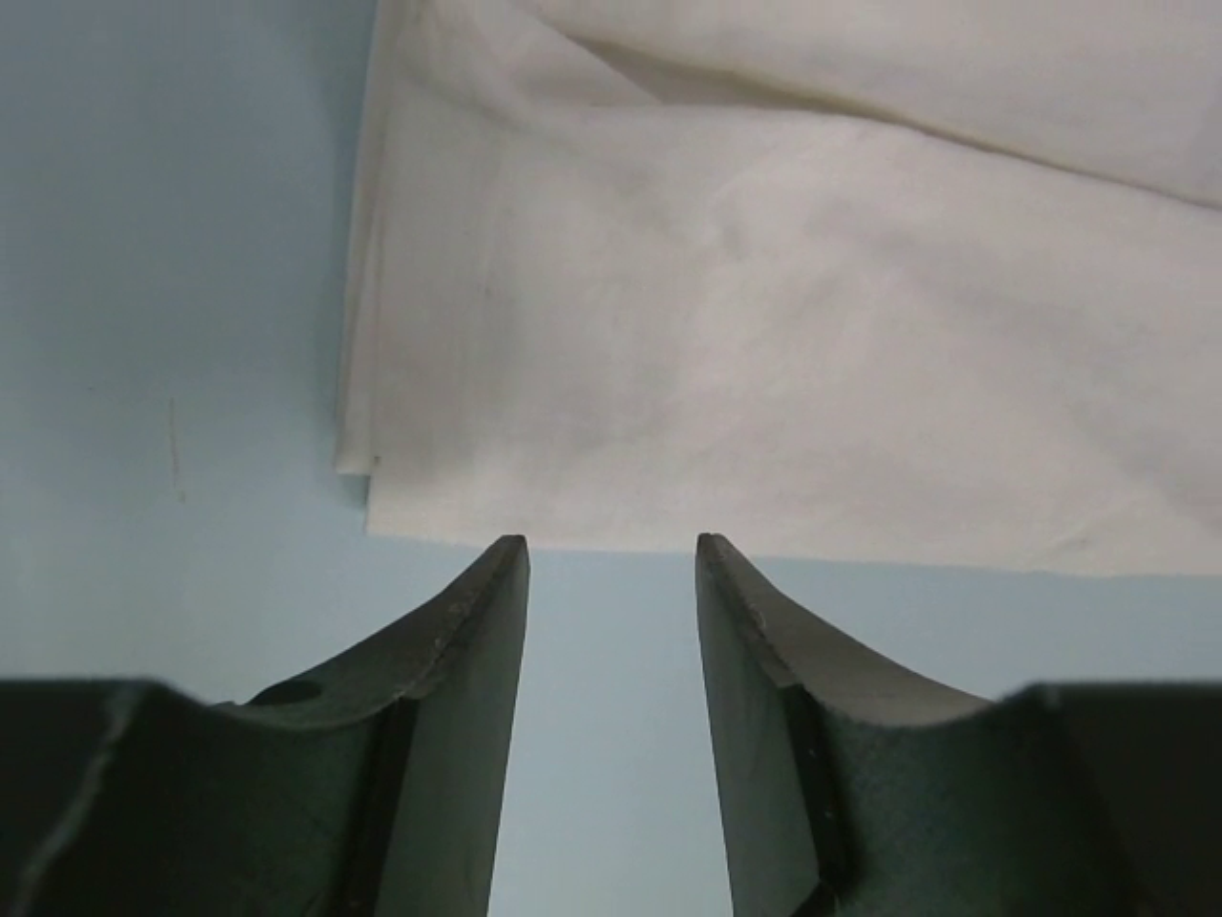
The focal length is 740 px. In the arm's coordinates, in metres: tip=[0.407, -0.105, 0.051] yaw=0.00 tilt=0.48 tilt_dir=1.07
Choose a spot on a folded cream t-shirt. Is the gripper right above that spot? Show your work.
Folded cream t-shirt: pixel (802, 325)
Going straight down, the gripper lands at: (581, 471)
Gap right in the image ≈ 0.054 m
Gap up in the image ≈ 0.032 m
Image right, in the arm's axes = (cos(yaw), sin(yaw)) = (cos(0.00), sin(0.00)) = (1.000, 0.000)
Image up, in the arm's axes = (-sin(yaw), cos(yaw)) = (0.000, 1.000)
Move = gap right · image right + gap up · image up = 0.054 · (1.000, 0.000) + 0.032 · (0.000, 1.000) = (0.054, 0.032) m
Goal = tip + move = (0.407, -0.105) + (0.054, 0.032) = (0.461, -0.073) m
Length of the move = √(0.054² + 0.032²) = 0.063 m
Lined up (within 0.02 m)? 0.063 ≥ 0.02, so no
